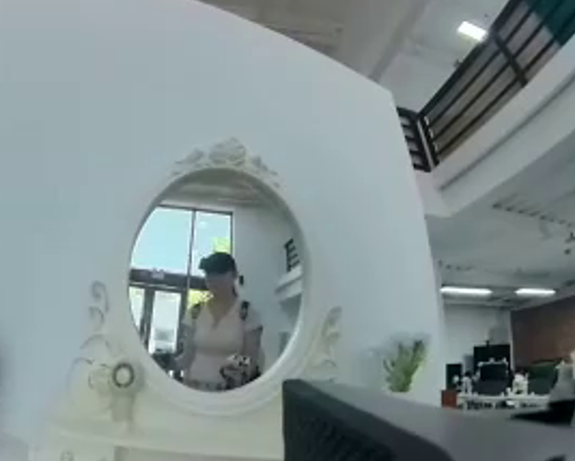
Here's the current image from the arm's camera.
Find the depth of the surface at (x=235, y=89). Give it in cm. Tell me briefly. I'd estimate 106.4 cm.
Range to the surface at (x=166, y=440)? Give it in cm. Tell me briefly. Depth: 60.3 cm.
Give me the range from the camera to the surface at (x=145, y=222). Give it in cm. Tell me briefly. 77.9 cm from the camera.
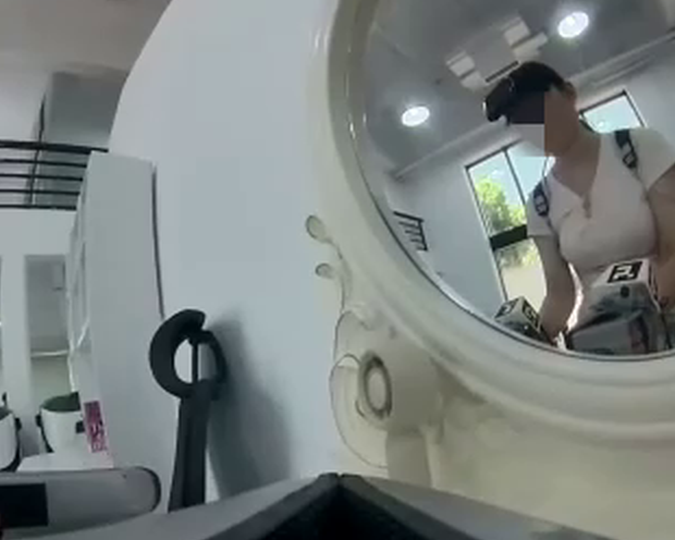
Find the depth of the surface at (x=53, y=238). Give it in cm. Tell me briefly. I'd estimate 261.6 cm.
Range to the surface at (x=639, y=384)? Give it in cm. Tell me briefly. Depth: 15.8 cm.
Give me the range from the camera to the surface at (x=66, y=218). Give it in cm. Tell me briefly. 277.1 cm from the camera.
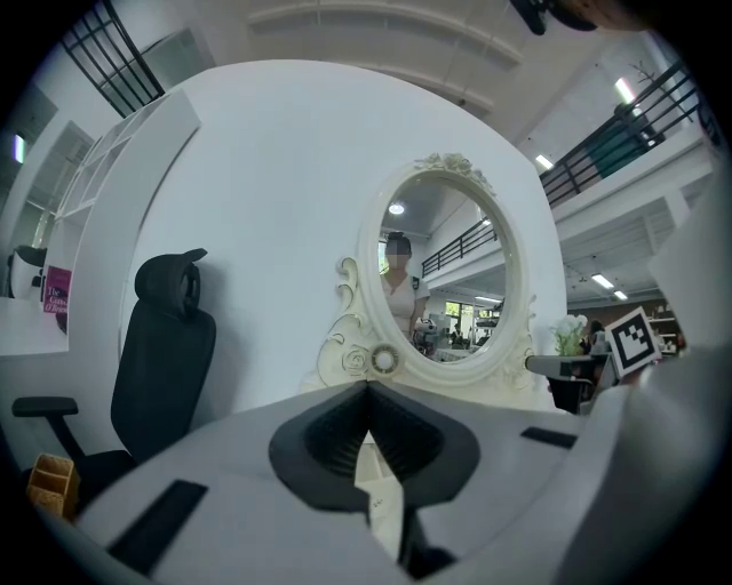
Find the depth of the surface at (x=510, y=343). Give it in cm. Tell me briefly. I'd estimate 40.3 cm.
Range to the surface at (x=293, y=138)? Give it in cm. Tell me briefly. Depth: 46.7 cm.
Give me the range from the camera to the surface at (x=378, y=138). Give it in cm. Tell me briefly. 48.6 cm from the camera.
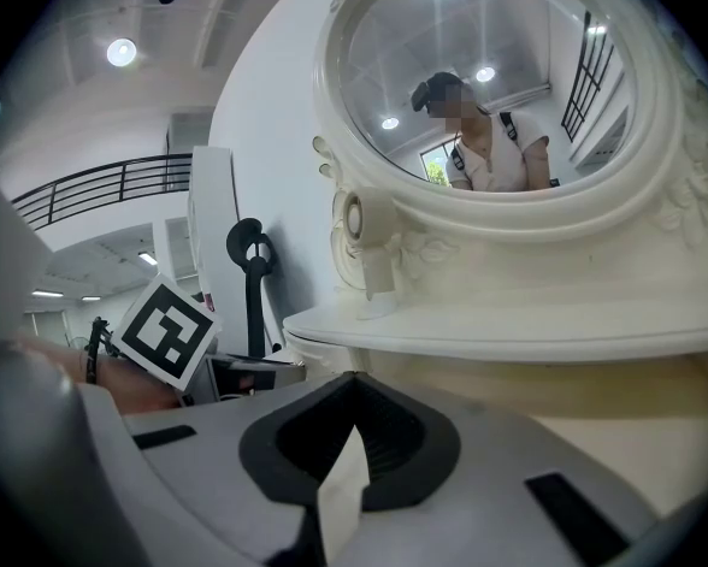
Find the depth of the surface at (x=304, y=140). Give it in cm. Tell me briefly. I'd estimate 38.7 cm.
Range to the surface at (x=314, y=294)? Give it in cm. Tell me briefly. Depth: 52.5 cm.
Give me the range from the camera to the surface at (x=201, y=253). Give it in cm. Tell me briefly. 82.6 cm from the camera.
